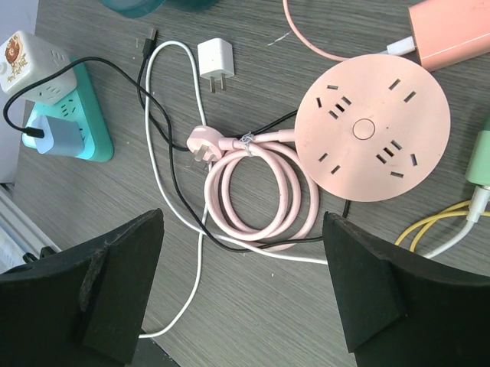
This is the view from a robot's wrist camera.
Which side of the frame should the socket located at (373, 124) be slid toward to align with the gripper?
Left
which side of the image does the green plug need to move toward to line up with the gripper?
Left
